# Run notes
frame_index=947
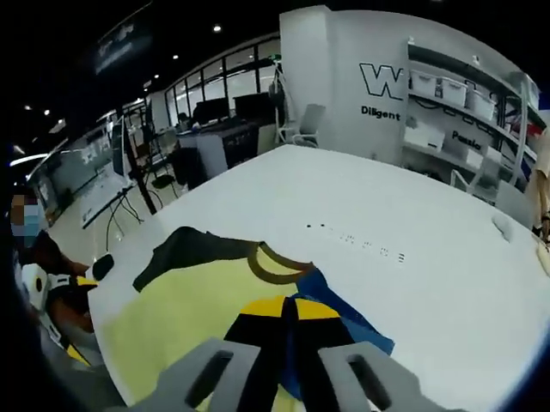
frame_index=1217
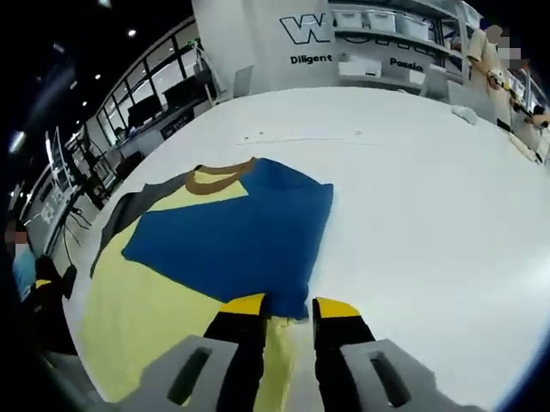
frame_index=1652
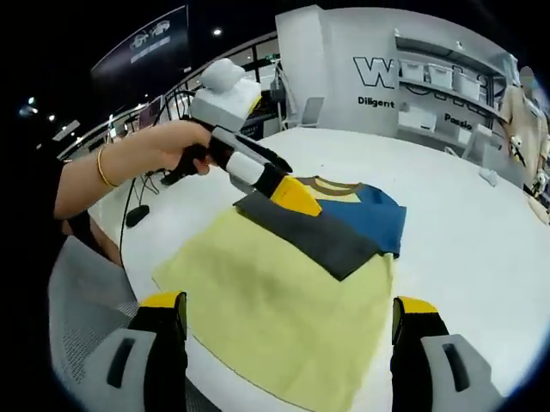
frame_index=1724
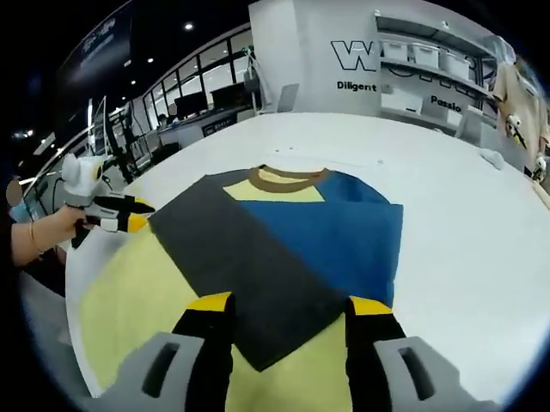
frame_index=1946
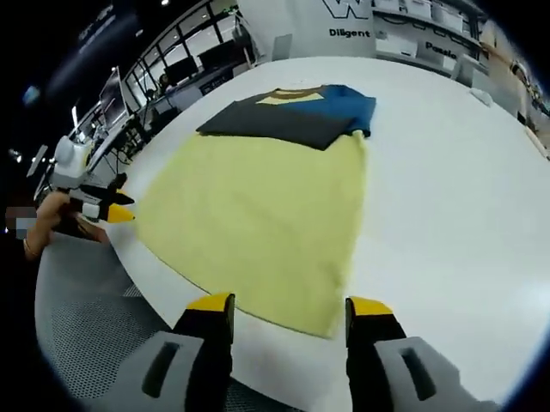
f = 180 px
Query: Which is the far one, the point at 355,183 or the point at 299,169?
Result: point at 299,169
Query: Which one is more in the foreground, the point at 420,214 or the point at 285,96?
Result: point at 420,214
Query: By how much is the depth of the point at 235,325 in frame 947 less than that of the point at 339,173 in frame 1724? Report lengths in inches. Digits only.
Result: 7.2
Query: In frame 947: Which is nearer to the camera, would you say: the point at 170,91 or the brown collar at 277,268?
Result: brown collar at 277,268
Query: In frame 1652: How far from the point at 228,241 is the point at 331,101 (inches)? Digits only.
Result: 106.4
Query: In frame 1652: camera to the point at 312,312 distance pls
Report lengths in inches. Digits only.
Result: 7.8
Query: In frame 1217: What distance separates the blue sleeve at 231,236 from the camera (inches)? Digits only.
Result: 7.3
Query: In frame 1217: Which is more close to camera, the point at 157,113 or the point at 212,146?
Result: point at 212,146
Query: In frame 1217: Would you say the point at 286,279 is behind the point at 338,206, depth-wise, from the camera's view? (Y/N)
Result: N
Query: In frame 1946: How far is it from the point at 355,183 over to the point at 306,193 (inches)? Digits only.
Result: 2.1
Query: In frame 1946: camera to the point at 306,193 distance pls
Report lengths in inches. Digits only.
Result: 7.2
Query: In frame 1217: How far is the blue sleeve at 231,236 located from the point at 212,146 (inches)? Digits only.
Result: 11.5
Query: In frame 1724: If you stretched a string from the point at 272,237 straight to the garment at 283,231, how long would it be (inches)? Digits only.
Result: 0.5
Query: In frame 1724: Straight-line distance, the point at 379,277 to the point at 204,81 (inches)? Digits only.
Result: 183.0
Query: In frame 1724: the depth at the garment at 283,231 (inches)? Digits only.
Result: 7.6
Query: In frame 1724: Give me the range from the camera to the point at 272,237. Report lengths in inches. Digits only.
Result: 7.5
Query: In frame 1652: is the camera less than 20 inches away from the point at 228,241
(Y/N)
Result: Y
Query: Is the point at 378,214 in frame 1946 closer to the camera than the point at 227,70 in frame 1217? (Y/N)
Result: Y
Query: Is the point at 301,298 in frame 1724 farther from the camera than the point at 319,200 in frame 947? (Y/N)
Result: N
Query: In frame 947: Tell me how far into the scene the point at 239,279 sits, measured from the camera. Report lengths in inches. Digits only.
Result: 12.5
